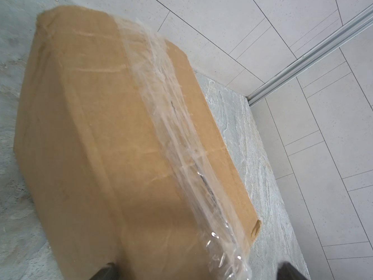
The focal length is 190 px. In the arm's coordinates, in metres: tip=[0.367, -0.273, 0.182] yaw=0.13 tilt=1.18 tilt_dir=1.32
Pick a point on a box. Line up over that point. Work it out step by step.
Box: pixel (117, 148)
Where the gripper would land: (185, 274)
Gap right in the picture ≈ -0.048 m
Gap up in the picture ≈ 0.054 m
Picture right, in the arm's axes = (cos(yaw), sin(yaw)) = (cos(0.13), sin(0.13)) = (0.992, 0.130)
Picture up, in the arm's axes = (-sin(yaw), cos(yaw)) = (-0.130, 0.992)
Move = gap right × picture right + gap up × picture up = -0.048 × (0.992, 0.130) + 0.054 × (-0.130, 0.992) = (-0.055, 0.047) m
Target = tip + move = (0.367, -0.273) + (-0.055, 0.047) = (0.312, -0.226) m
Distance to move = √((-0.055)² + 0.047²) = 0.072 m
Lined up to begin with (within 0.02 m)? 0.072 ≥ 0.02, so no
